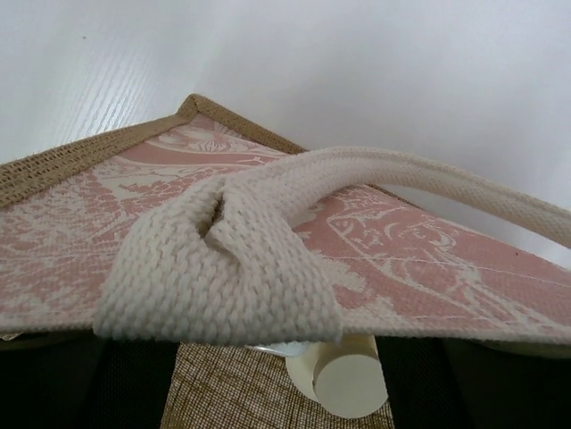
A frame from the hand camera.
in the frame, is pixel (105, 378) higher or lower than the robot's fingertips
lower
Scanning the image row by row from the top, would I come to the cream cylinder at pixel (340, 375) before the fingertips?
no
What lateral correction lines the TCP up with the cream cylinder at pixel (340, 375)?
right: 3.2 centimeters
